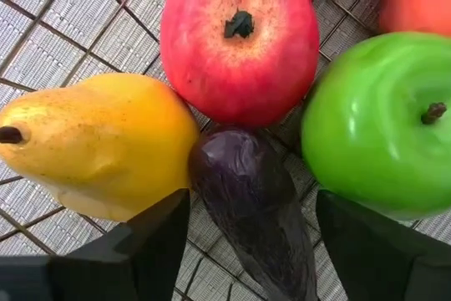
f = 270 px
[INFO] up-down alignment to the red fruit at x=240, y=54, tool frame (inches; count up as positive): 2
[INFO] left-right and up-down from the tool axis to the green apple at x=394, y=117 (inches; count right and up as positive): [2, 1]
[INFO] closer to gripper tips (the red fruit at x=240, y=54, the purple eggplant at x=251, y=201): purple eggplant
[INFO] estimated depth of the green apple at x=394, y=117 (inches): 4
